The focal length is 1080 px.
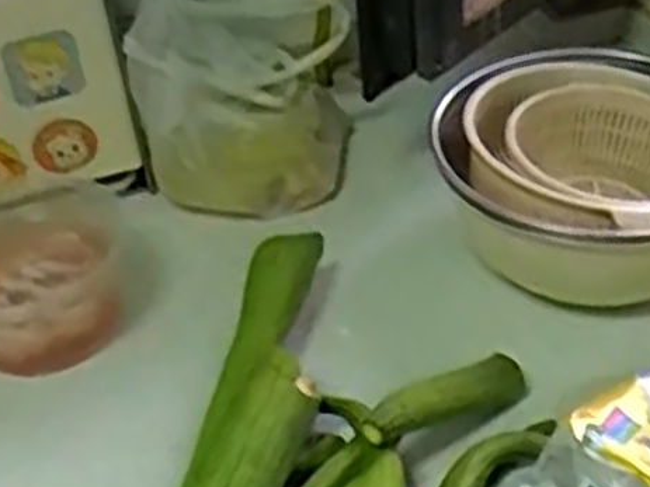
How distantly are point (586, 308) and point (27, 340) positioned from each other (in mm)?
432

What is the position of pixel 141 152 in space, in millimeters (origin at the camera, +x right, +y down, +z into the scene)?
(-171, -85, 1005)

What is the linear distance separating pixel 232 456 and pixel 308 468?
8.2 cm

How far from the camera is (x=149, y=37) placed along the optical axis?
94.0cm

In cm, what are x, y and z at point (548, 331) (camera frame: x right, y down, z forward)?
(17.4, 6.9, 84.9)

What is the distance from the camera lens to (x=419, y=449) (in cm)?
77.8

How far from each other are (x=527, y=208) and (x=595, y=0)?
409 millimetres

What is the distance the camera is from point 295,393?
2.419 feet

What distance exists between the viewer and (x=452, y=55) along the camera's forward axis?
2.892 feet

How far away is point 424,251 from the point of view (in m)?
1.070

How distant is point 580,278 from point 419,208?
0.815ft

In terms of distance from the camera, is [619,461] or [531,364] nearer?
[619,461]

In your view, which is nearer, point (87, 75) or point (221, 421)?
point (221, 421)

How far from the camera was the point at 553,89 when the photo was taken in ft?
2.952

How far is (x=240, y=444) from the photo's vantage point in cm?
68.8

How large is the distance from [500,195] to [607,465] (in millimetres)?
268

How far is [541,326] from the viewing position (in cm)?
85.2

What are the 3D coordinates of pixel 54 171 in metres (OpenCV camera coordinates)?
(-0.246, -0.065, 0.978)

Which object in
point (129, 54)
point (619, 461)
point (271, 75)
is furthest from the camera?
point (271, 75)

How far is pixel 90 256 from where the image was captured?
3.009 feet

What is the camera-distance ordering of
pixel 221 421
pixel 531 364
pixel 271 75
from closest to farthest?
pixel 221 421
pixel 531 364
pixel 271 75

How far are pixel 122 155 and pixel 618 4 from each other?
1.810ft
